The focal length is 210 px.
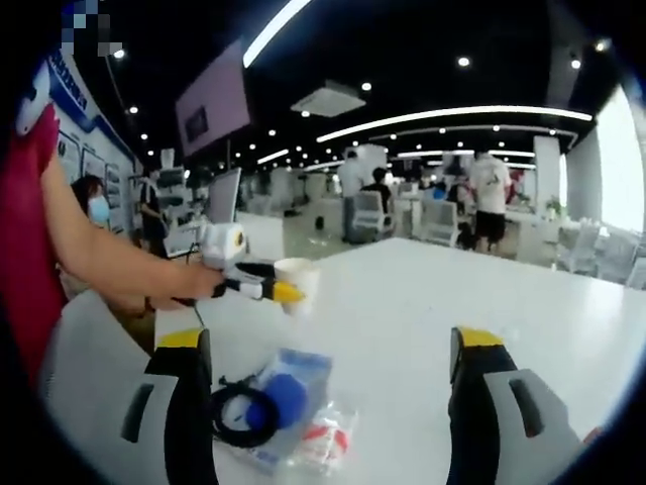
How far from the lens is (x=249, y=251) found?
1936 mm

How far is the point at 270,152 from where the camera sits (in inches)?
195.54

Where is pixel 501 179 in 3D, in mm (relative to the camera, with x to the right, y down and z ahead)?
(1977, -670, 1782)

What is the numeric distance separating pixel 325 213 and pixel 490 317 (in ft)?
15.60

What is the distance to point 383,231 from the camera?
300.7cm

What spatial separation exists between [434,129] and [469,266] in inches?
199.83

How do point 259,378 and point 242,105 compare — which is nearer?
point 259,378

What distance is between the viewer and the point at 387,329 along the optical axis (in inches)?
16.21

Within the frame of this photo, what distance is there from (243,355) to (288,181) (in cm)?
509.0

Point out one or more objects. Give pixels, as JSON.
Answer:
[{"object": "coiled black cable", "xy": [238, 415]}]

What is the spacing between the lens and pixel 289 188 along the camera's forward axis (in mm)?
5122

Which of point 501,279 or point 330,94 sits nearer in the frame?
point 501,279

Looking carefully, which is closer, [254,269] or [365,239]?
[254,269]

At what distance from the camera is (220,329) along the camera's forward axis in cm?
40.9

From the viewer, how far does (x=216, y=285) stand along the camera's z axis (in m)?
0.32

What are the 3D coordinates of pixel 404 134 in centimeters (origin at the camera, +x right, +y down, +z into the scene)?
(206.5, -278.5, 505.0)

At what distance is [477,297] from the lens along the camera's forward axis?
0.48 metres

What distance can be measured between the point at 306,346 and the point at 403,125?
5.48 metres
